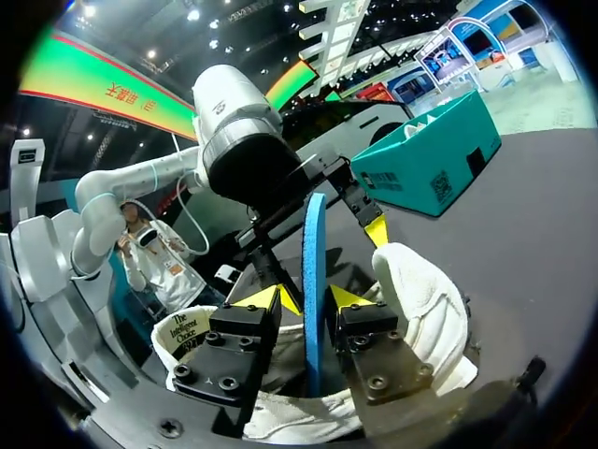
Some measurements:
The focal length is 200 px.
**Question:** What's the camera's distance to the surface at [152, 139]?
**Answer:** About 4825 mm.

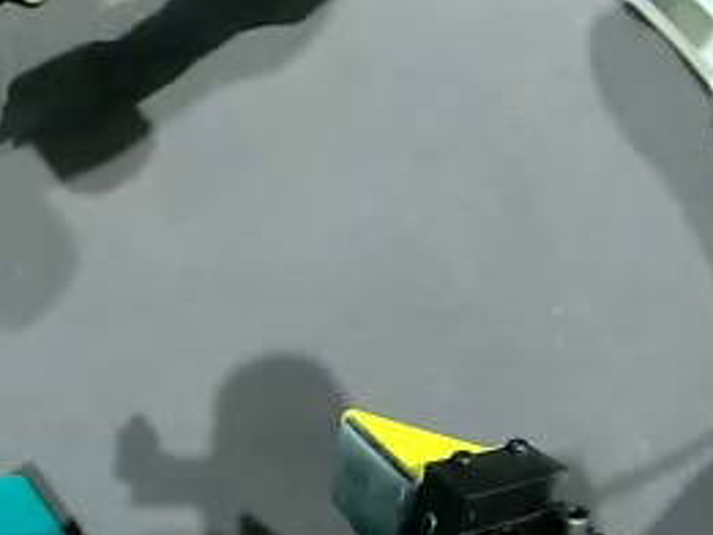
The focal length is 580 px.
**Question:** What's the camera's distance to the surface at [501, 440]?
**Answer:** About 330 mm.

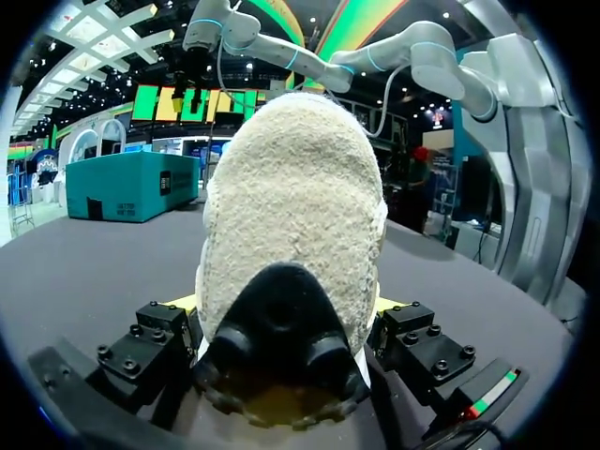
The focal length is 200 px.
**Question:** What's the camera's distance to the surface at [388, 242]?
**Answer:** About 337 mm.

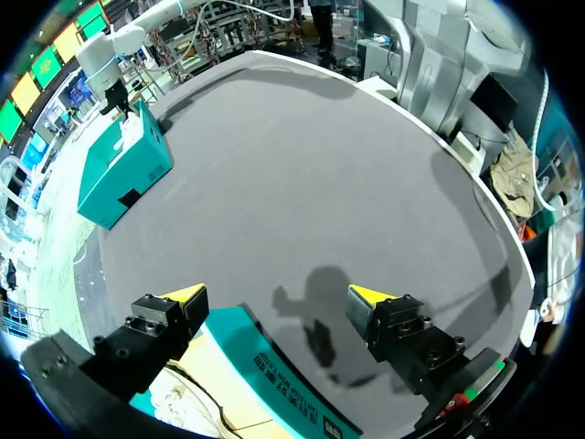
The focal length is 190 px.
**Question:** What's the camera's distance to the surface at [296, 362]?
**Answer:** About 252 mm.

